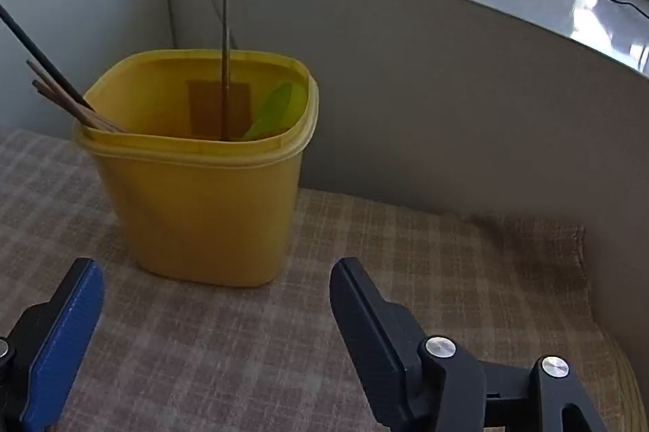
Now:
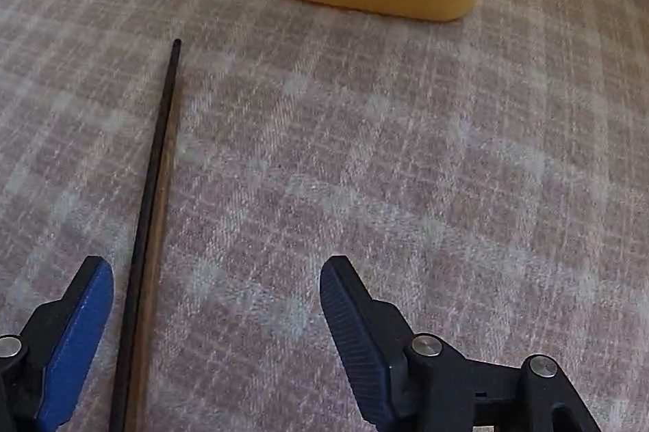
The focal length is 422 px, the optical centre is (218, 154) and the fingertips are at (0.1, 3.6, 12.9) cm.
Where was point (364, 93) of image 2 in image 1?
[188, 346]
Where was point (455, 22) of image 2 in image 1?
[264, 286]
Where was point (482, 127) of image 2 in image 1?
[271, 364]
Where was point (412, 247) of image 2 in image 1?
out of view
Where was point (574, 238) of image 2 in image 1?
[343, 431]
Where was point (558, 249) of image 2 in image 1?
out of view
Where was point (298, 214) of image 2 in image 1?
[140, 423]
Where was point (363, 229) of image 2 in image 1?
out of view
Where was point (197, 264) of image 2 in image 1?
out of view
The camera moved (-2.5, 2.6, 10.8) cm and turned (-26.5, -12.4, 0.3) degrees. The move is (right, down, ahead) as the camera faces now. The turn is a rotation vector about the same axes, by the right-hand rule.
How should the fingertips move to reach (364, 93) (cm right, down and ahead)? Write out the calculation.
Same point in image 1: (188, 346)
Lens distortion: too large to triangulate
Depth by eye ≈ 18.3 cm
Right of the camera ≈ 6.7 cm
Down from the camera ≈ -2.8 cm
Offset = (right, down, depth) − fingertips = (6.7, -2.8, 18.3) − (0.1, 3.6, 12.9) = (6.6, -6.4, 5.4) cm
If I closed now, would that point be between the fingertips? no
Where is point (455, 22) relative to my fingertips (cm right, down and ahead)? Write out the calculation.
Same point in image 1: (264, 286)
Lens distortion: too large to triangulate
Depth by eye ≈ 18.9 cm
Right of the camera ≈ 12.5 cm
Down from the camera ≈ -7.0 cm
Offset = (right, down, depth) − fingertips = (12.5, -7.0, 18.9) − (0.1, 3.6, 12.9) = (12.4, -10.6, 6.0) cm
If I closed now, would that point be between the fingertips? no
